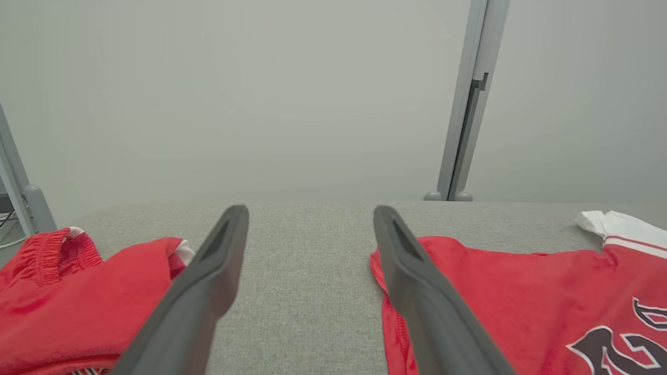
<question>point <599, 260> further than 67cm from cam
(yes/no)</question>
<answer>No.</answer>
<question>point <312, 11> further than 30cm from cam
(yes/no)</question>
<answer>Yes.</answer>
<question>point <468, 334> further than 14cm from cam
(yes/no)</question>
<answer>No.</answer>
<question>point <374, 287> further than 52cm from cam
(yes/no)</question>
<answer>No.</answer>
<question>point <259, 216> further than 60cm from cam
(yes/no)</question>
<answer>No.</answer>
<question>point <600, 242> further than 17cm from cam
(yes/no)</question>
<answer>Yes.</answer>
